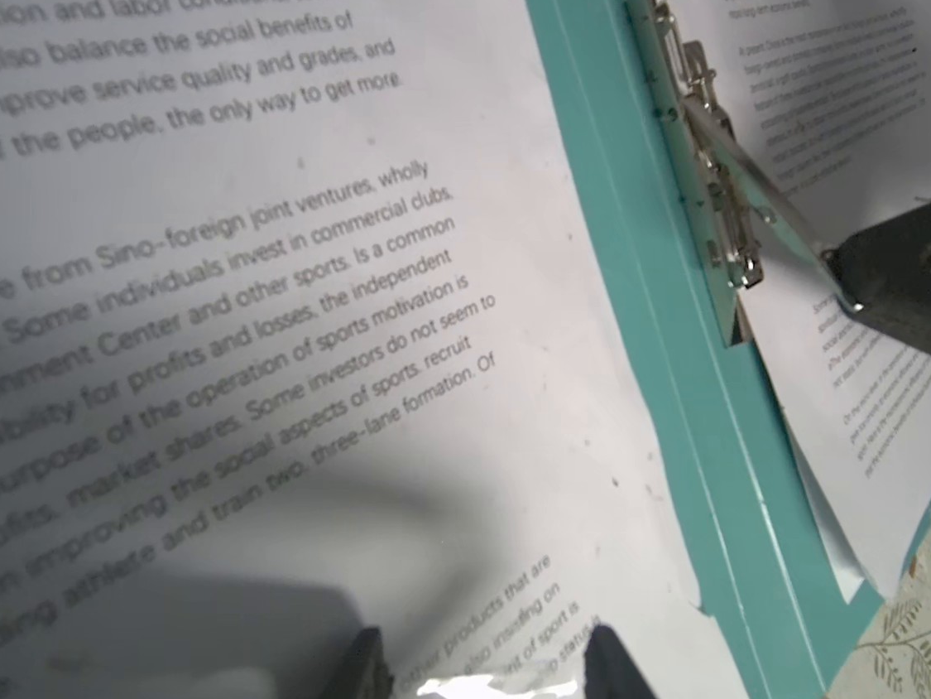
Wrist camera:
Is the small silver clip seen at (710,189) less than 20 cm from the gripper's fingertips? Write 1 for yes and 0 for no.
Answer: 1
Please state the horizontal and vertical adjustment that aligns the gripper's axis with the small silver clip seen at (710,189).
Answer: 6.5 cm right and 5.4 cm up
